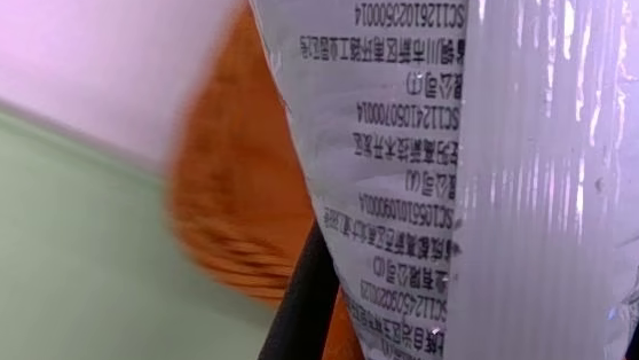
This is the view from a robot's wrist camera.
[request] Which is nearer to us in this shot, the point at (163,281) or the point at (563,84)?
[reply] The closer one is the point at (563,84).
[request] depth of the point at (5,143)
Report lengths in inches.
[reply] Its depth is about 12.8 in.
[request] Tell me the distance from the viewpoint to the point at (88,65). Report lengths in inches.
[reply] I'd say 13.2 in.
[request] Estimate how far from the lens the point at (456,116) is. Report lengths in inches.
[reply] Depth: 2.4 in.
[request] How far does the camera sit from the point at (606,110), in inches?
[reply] That's 2.3 in.
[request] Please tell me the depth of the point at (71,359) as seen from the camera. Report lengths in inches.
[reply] Close to 12.0 in.
